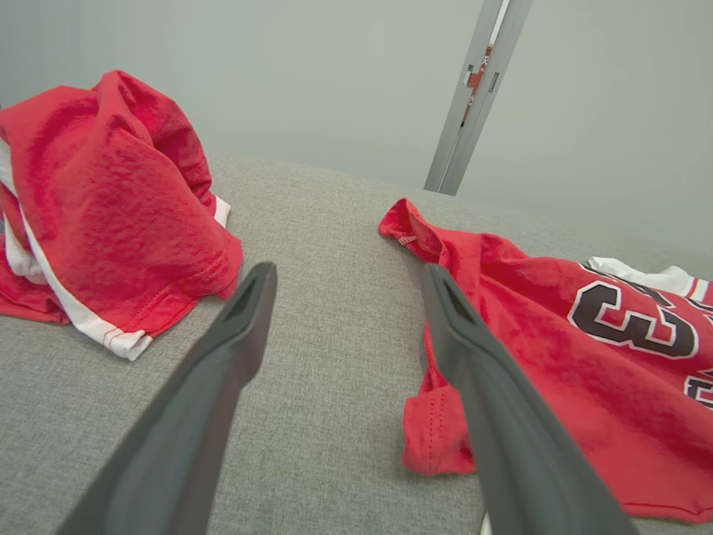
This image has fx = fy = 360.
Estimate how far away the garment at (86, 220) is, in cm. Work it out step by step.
Physical size ≈ 16.0 cm
Opposite edges: (34, 96), (142, 350)
Size in the image = sqrt((142 - 34)^2 + (350 - 96)^2) = 276 px
Depth = focal length * physical size / size in the image = 360 * 16.0 / 276 = 20.9 cm
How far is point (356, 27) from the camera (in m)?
0.65
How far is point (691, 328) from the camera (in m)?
0.24
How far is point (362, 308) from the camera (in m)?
0.26
